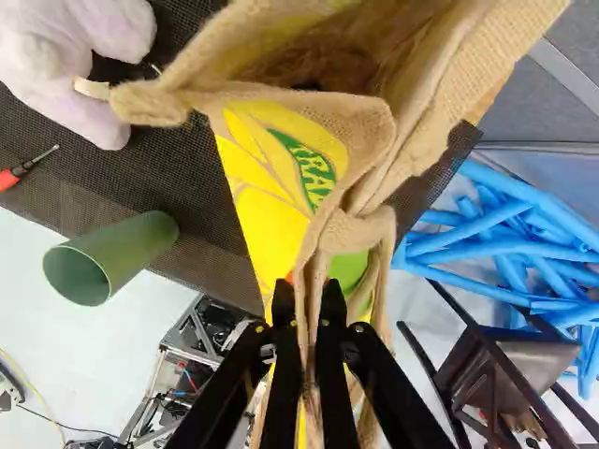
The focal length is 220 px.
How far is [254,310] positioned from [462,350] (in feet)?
2.78

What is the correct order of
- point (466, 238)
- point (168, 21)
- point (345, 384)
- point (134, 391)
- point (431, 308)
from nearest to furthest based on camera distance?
1. point (345, 384)
2. point (168, 21)
3. point (466, 238)
4. point (431, 308)
5. point (134, 391)

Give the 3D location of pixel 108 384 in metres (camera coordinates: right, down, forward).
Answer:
(-1.409, 1.072, 1.524)

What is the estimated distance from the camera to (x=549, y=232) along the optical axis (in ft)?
2.97

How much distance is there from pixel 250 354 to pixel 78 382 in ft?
7.79

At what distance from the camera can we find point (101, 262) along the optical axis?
255 mm

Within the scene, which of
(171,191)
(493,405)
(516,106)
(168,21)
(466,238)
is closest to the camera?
(168,21)

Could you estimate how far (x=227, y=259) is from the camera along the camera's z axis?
17.18 inches

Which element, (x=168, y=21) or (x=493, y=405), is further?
(x=493, y=405)

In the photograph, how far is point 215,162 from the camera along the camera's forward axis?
366 millimetres

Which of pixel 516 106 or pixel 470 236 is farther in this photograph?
pixel 470 236

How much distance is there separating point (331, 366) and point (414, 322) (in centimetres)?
141.7

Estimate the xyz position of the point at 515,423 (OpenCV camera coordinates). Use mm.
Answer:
(903, 826, 916)

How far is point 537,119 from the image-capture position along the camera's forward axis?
18.25 inches

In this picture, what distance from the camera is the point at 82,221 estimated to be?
0.41 meters

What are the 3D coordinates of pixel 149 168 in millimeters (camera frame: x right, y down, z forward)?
(-268, -110, 375)

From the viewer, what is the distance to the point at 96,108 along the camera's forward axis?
0.28m

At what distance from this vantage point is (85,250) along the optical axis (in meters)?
0.25

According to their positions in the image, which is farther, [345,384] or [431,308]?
[431,308]

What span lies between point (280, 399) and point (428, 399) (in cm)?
202.2

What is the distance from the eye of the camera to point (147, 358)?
1.42 meters

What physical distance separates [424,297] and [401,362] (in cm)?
50.0

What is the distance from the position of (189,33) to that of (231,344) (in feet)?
2.79
